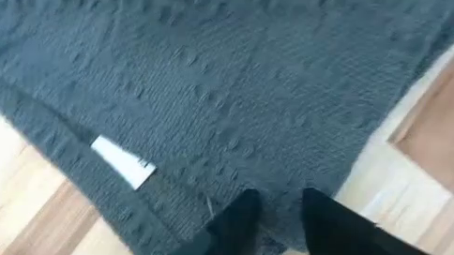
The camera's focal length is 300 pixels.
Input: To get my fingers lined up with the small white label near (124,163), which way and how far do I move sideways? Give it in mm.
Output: 63 mm left
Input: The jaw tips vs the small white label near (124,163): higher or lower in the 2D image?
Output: lower
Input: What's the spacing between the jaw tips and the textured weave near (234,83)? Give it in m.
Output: 0.050 m
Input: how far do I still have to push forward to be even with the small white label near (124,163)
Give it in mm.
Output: 16 mm
